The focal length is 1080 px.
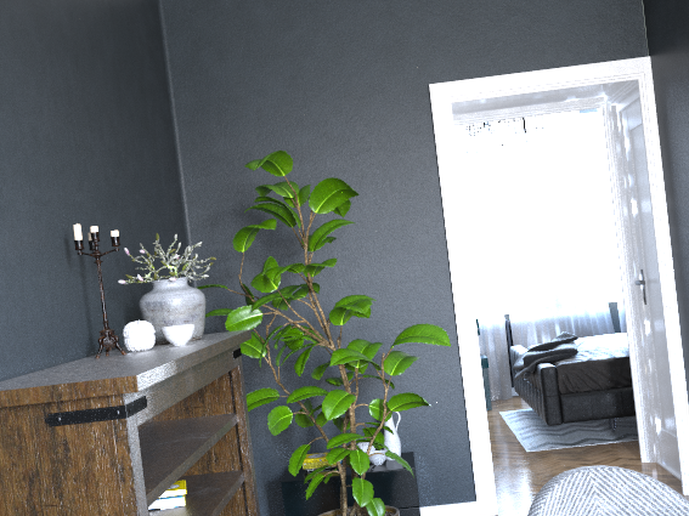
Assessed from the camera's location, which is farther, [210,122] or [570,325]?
[570,325]

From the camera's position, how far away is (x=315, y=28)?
18.7 feet

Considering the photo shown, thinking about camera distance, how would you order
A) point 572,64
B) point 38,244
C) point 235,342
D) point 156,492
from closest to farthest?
1. point 156,492
2. point 38,244
3. point 235,342
4. point 572,64

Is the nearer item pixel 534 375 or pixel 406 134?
pixel 406 134

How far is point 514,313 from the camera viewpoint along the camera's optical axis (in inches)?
400

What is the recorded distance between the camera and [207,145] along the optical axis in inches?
225

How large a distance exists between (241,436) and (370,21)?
2.49m

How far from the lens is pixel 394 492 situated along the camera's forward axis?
5130 millimetres

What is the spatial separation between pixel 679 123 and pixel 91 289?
2919 mm

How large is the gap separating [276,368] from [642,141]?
2.40 m

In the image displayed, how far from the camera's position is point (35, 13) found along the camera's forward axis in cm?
360

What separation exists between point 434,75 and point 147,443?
2793 millimetres

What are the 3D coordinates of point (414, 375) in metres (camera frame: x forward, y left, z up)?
(5.66, -0.37, -0.62)

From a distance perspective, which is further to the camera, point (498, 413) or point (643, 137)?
point (498, 413)

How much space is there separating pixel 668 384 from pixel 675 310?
2.19 feet

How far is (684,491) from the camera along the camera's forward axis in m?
5.57

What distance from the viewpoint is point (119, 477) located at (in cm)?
249

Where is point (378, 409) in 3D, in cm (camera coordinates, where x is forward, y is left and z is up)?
(466, -15, -66)

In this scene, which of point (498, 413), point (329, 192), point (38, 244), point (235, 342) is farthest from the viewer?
point (498, 413)

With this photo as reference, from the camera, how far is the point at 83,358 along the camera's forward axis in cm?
353

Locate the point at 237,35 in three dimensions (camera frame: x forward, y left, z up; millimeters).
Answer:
(5722, 563, 1168)

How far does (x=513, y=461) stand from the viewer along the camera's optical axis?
7.01m

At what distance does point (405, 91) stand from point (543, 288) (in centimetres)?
484
